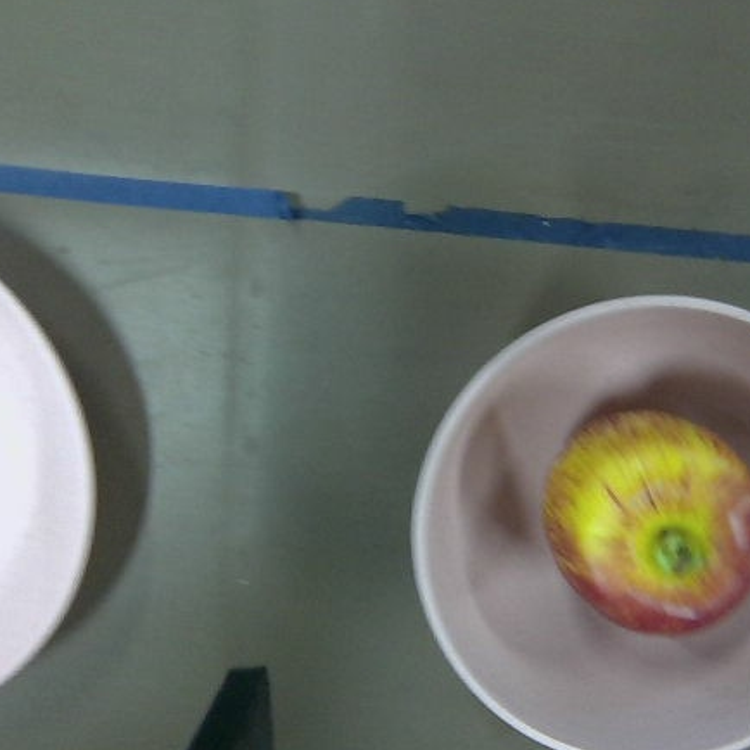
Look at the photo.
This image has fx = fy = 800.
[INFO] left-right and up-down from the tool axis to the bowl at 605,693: Right: 4.5 centimetres, then down: 6.3 centimetres
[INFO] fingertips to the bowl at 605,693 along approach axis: 12.1 centimetres
